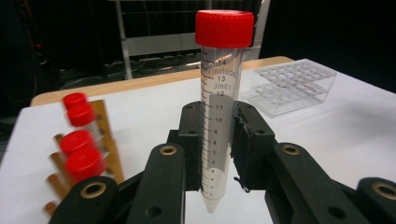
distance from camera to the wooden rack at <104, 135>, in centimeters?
about 21.2 cm
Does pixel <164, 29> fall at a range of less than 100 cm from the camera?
no
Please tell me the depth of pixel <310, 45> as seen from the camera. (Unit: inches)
about 46.8 in
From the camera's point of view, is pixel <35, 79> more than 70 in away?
no
